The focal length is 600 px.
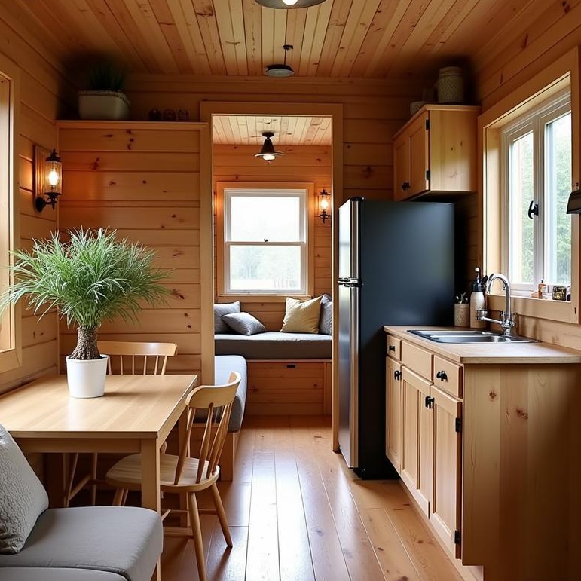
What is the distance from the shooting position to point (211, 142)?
12.8 feet

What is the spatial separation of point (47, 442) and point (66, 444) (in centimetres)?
7

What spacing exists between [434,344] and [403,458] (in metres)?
0.89

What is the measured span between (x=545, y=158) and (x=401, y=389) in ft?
4.63

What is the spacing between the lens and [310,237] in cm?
652

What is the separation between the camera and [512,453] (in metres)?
2.38

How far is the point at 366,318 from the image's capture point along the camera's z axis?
371 centimetres

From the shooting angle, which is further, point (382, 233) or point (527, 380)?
point (382, 233)

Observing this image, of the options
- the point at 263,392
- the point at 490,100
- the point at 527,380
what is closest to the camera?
the point at 527,380

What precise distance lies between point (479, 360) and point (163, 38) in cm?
256

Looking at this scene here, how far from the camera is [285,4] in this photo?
2825mm

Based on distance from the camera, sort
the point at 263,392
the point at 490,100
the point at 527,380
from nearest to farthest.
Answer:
the point at 527,380
the point at 490,100
the point at 263,392

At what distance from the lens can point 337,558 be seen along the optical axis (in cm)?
271

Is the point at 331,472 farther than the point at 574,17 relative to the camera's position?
Yes

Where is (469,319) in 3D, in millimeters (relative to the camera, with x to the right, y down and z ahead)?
(1055, 169, 3583)

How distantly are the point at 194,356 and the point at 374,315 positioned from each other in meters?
1.19

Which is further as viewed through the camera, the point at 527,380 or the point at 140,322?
the point at 140,322

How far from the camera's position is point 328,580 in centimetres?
251

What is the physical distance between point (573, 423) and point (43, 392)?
231 centimetres

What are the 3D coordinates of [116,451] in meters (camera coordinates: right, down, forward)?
(-0.63, 0.58, 2.16)

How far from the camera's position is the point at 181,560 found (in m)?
2.72

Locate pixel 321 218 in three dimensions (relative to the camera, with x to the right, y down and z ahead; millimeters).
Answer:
(332, -782, 6516)

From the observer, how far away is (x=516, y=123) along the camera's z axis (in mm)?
3311
